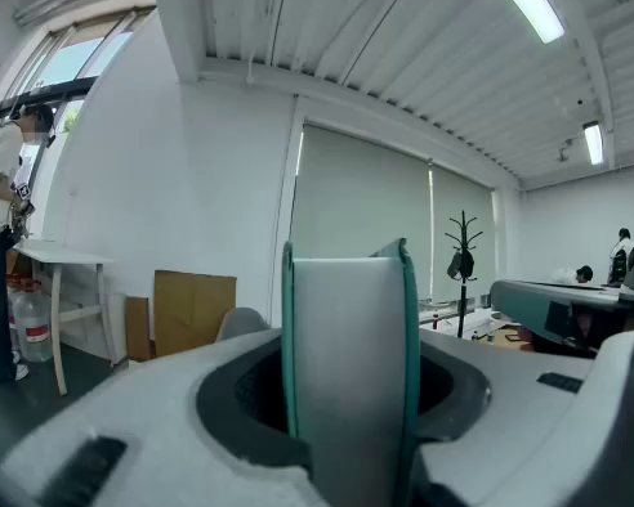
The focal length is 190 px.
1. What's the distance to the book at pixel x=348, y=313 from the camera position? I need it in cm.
7.8 centimetres
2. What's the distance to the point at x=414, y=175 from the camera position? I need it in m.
2.138 metres
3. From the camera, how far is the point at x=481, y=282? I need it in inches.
98.5 inches
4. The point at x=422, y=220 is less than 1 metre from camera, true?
no
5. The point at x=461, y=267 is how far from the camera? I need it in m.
1.700 metres
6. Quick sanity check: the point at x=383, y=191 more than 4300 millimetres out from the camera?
no
